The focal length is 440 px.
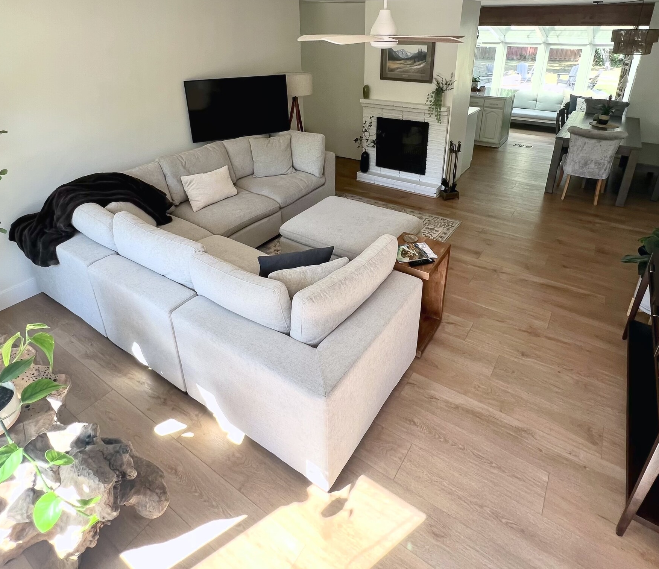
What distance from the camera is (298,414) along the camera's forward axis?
1835 mm

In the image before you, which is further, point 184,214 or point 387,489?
point 184,214

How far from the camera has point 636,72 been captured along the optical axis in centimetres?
620

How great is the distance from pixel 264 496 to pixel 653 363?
2.18m

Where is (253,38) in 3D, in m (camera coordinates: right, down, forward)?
(-0.80, -2.58, 4.66)

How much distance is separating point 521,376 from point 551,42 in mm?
9066

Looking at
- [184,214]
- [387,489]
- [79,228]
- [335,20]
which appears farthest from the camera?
[335,20]

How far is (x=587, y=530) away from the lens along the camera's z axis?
6.05 ft

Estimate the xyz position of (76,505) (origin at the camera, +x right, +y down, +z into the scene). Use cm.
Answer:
(-76, 67, 135)

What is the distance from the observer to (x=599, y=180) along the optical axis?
496cm

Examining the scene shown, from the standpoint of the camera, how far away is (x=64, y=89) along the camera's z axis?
10.7 ft

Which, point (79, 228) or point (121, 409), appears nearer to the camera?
point (121, 409)

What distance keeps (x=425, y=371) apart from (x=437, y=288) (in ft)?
2.03

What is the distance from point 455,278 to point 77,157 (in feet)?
10.4

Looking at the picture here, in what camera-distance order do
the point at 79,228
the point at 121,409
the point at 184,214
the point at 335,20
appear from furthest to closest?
the point at 335,20
the point at 184,214
the point at 79,228
the point at 121,409

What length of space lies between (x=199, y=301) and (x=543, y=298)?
8.54 ft

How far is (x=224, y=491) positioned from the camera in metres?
2.03

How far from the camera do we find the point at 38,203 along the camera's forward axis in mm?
3356

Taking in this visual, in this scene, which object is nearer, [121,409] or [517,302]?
[121,409]

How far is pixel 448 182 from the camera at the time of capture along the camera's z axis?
5314mm

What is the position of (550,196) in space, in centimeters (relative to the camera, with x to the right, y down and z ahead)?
(272, -108, 536)

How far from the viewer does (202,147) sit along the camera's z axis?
163 inches

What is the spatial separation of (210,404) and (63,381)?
0.71 metres
